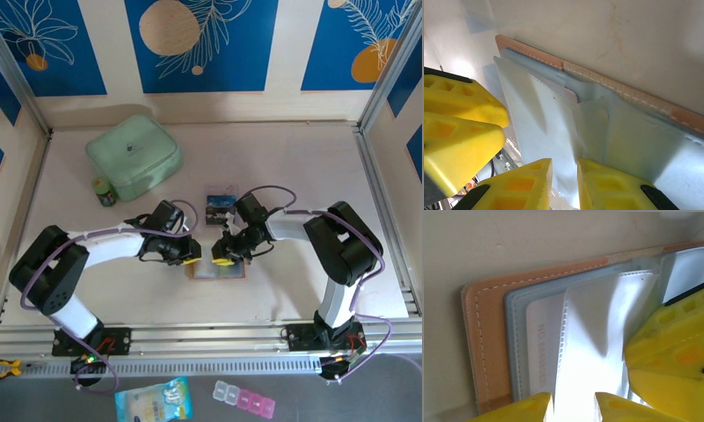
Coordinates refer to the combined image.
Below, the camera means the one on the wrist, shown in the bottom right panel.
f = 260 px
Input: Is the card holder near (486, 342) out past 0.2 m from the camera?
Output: No.
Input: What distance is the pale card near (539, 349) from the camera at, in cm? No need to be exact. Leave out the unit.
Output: 9
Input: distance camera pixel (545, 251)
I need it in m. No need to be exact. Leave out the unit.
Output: 0.09
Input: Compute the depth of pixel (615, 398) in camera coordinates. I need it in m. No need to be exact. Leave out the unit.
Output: 0.08
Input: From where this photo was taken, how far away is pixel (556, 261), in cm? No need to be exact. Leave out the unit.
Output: 10
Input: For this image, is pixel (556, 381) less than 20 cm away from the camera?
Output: Yes.
